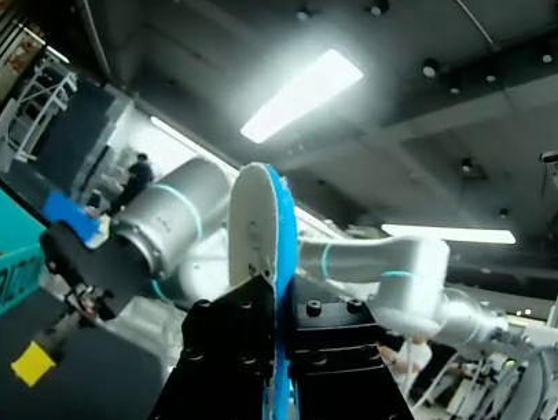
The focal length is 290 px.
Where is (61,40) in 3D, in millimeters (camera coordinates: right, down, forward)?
(-3320, -2393, 2874)

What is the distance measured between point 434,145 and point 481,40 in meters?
1.298

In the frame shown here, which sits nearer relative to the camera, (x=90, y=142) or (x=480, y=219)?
(x=90, y=142)

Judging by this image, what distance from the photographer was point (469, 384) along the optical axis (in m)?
2.475

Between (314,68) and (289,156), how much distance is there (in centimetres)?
211.0

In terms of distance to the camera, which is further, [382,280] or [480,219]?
[480,219]

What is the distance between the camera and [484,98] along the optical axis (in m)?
1.542

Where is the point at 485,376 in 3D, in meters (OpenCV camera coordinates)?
(2.402, 2.083, 2.361)

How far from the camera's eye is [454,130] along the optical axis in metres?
2.210

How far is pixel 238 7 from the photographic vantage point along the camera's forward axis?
2.032 m

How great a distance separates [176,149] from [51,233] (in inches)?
186.10

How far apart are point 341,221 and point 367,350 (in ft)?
15.637

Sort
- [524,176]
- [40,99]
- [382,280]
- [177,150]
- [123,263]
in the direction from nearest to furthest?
[123,263] < [382,280] < [524,176] < [40,99] < [177,150]

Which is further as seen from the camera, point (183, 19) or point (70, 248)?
point (183, 19)

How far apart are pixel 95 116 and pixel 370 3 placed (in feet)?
6.617

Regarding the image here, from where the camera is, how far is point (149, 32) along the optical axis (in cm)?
278.7

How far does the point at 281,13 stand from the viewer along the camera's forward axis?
6.370ft

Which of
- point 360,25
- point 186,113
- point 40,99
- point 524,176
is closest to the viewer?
point 360,25

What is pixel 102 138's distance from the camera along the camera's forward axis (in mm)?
1624

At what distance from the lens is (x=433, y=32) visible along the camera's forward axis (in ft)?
4.892

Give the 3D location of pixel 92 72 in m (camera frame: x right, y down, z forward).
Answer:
(-2.983, -2.070, 3.525)

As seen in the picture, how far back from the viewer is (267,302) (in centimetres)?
9.1

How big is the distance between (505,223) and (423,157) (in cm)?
168.8
